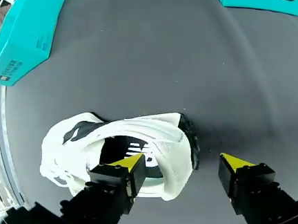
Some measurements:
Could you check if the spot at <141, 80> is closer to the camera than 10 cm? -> no
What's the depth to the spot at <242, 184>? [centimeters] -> ~6.0 cm
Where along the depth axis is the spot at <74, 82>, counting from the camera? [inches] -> ~10.2 in
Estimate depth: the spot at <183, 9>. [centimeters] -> ~19.4 cm
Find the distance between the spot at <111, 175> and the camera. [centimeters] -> ~7.7 cm
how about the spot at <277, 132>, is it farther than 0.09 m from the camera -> yes
